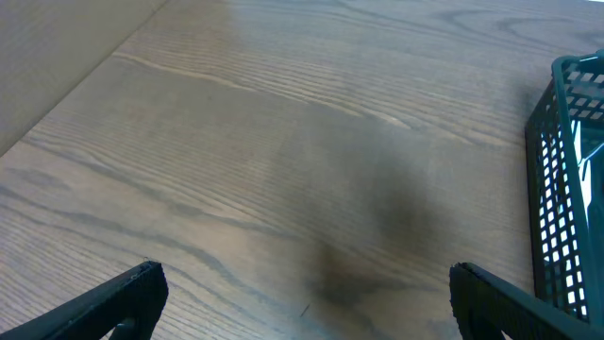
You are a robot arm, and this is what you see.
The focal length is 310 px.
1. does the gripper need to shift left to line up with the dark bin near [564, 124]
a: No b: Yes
a
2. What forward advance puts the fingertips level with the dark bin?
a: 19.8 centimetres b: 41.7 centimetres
a
